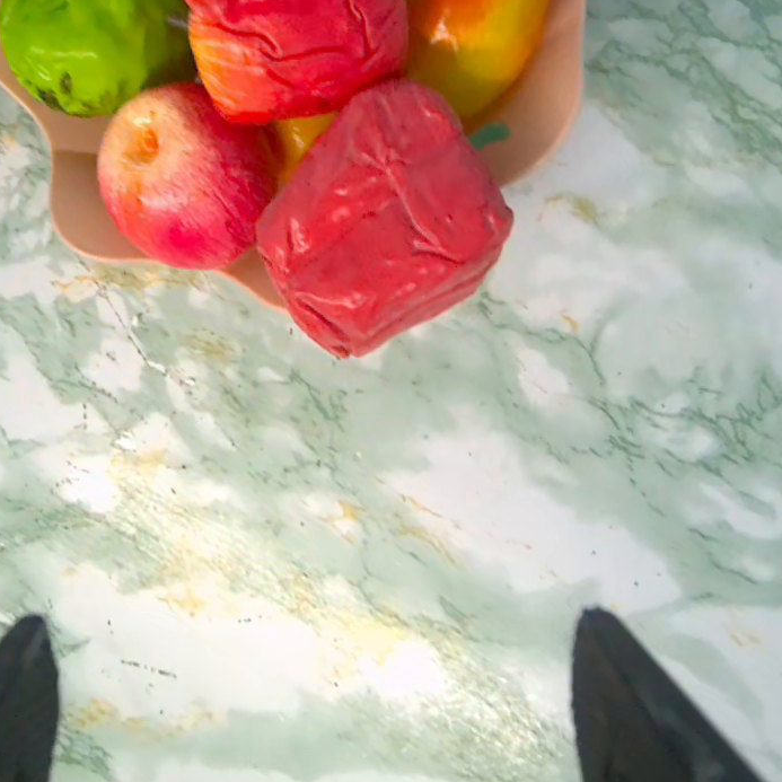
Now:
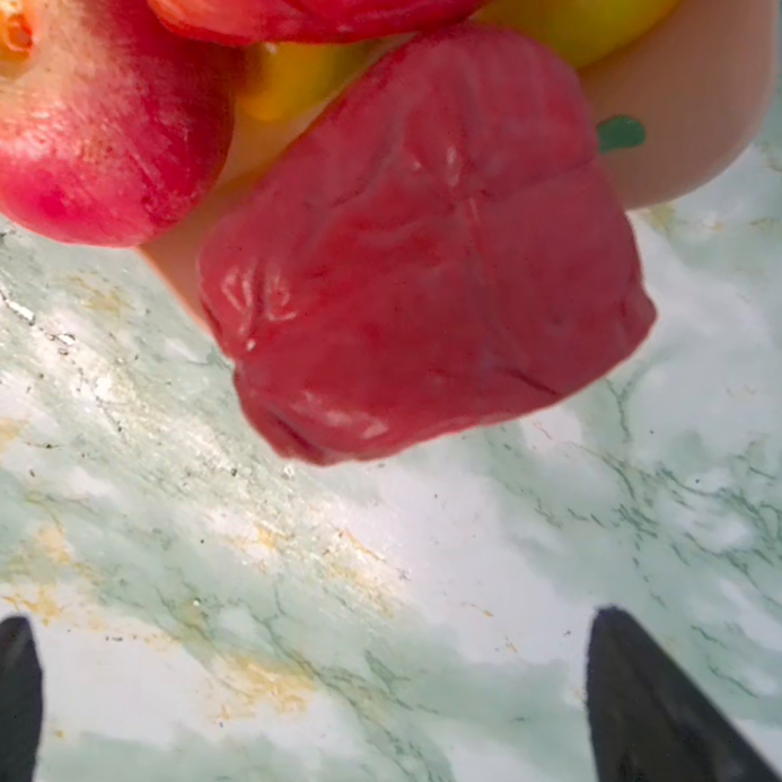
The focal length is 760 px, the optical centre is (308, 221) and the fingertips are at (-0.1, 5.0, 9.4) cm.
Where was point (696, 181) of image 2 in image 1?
[544, 152]
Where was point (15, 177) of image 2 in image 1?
[155, 220]
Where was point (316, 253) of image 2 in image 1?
[315, 209]
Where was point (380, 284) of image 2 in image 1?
[352, 219]
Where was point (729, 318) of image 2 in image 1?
[655, 276]
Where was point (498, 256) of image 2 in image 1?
[411, 191]
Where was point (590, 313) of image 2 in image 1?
[468, 210]
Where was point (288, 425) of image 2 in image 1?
[314, 310]
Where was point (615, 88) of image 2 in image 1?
[501, 115]
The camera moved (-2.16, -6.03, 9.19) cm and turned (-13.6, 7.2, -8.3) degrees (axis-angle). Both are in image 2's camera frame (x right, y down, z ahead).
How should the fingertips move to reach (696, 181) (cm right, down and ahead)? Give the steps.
Same point in image 1: (544, 152)
Lens distortion: small
Without the rotation = (544, 152) rotated by (13.6, -7.2, 8.3) degrees = (472, -2)
Disparity in x = 472 - 696 = -224 px
Pixels from centre = 472 - 308 = 164 px
Depth = (focal length · move right - pixels from centre · move ahead) / disparity = (760 · (-2.16) - 164 · 9.19) / (-224) = (-1641.6 - 1507.16) / (-224) = -3148.76 / (-224) = 14.1 cm
Right of the camera = (x - centre x) · depth / focal length = (696 - 308) · 14.1 / 760 = 7.2 cm
Down from the camera = (y - centre y) · depth / focal length = (181 - 221) · 14.1 / 760 = -0.7 cm
From the fingertips = (right, down, depth) - fingertips = (7.2, -0.7, 14.1) - (-0.1, 5.0, 9.4) = (7.3, -5.7, 4.7) cm
Between the fingers? no
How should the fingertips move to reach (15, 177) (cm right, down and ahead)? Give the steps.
Same point in image 1: (155, 220)
Lens distortion: small
Without the rotation = (155, 220) rotated by (13.6, -7.2, 8.3) degrees = (61, 2)
Disparity in y = 2 - 177 = -175 px
Pixels from centre = 2 - 221 = -219 px
Depth = (focal length · move down - pixels from centre · move ahead) / disparity = (760 · (-6.03) - (-219) · 9.19) / (-175) = (-4582.8 - (-2012.61)) / (-175) = -2570.19 / (-175) = 14.7 cm
Right of the camera = (x - centre x) · depth / focal length = (15 - 308) · 14.7 / 760 = -5.7 cm
Down from the camera = (y - centre y) · depth / focal length = (177 - 221) · 14.7 / 760 = -0.9 cm
From the fingertips = (right, down, depth) - fingertips = (-5.7, -0.9, 14.7) - (-0.1, 5.0, 9.4) = (-5.6, -5.9, 5.3) cm
Between the fingers? no
